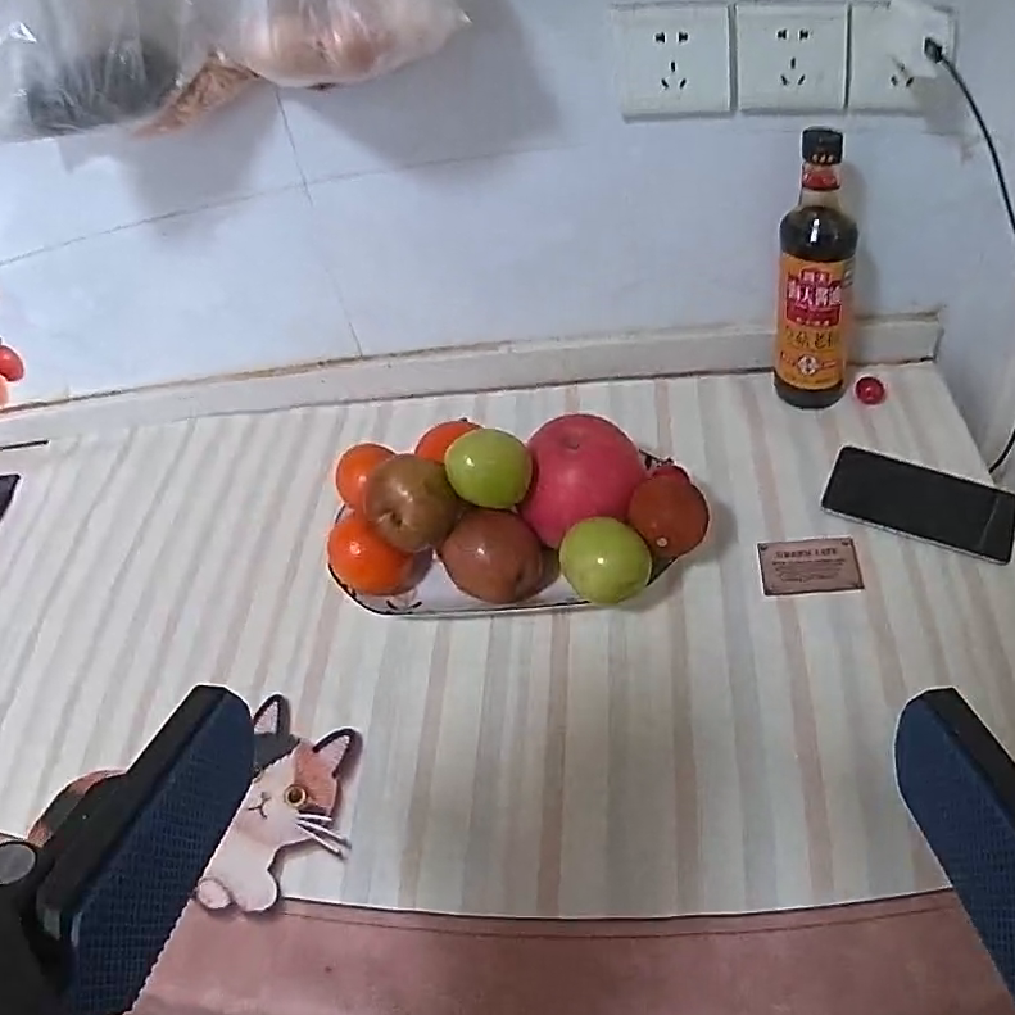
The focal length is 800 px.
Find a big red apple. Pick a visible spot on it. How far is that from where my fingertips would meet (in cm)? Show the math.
Where the fingertips would meet: pixel (585, 689), depth ≈ 12.9 cm
Big red apple: pixel (588, 469), depth ≈ 54.3 cm
Forward = object depth - fingertip depth = 54.3 - 12.9 = 41.4 cm
Right of the fingertips ≈ 0.6 cm
Down from the fingertips ≈ -3.6 cm
Distance = √(forward² + right² + down²) = √(41.4² + 0.6² + (-3.6)²) = 41.6 cm
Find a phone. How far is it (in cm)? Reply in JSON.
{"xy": [945, 508], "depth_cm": 57.6}
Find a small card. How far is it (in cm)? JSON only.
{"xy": [794, 567], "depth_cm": 56.6}
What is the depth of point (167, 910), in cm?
7.7
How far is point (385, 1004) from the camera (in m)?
0.373
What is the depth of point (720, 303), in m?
0.692
